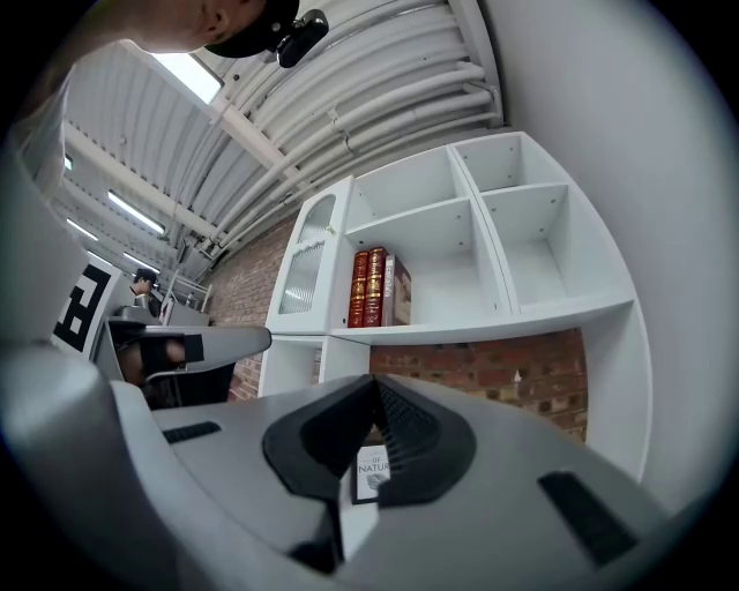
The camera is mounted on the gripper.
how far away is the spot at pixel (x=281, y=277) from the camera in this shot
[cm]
61.5 cm

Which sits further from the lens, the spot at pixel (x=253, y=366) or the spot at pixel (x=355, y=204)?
the spot at pixel (x=253, y=366)

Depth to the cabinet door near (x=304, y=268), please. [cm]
57.4 cm

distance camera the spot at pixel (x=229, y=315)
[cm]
156.0 cm

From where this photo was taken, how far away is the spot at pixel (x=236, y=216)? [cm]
163.3 cm

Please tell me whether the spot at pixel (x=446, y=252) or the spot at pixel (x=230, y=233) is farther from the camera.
the spot at pixel (x=230, y=233)

